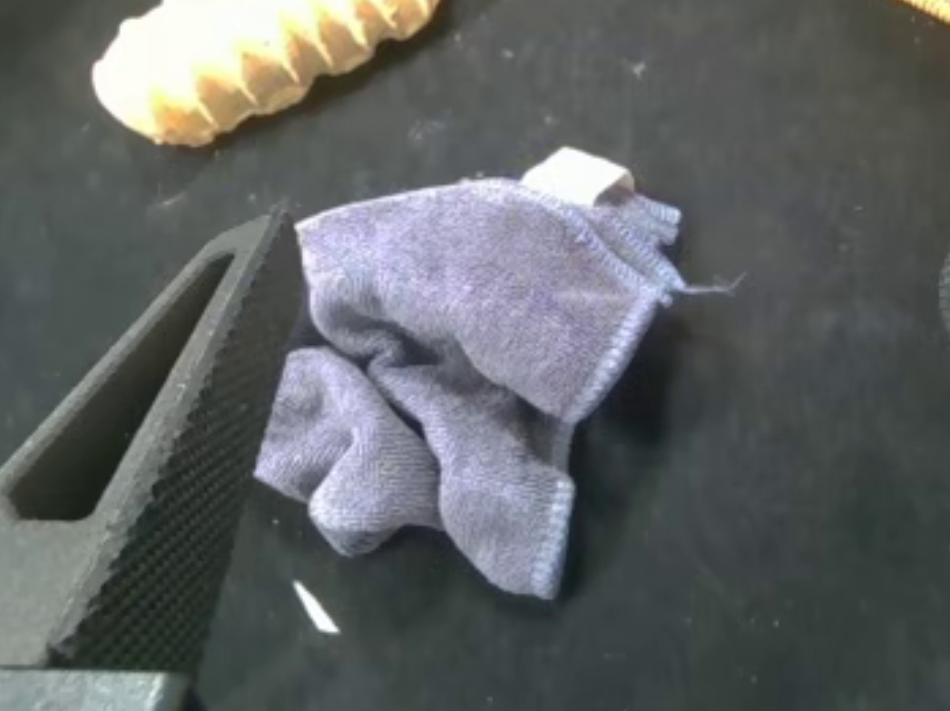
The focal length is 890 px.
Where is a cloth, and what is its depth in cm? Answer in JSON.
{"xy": [466, 377], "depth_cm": 24.9}
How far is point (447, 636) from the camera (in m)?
0.250
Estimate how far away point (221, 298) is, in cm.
10.8
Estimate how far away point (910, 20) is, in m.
0.295
